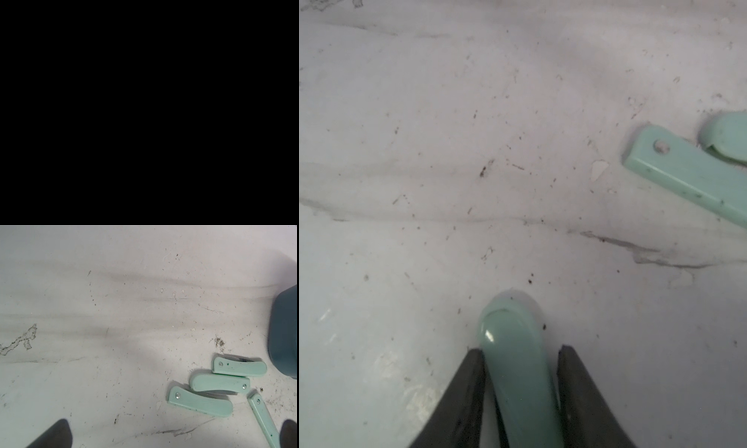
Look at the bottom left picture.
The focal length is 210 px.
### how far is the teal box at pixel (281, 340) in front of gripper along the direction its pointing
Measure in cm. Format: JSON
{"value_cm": 20.3}

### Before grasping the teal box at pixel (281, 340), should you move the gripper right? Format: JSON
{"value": true}

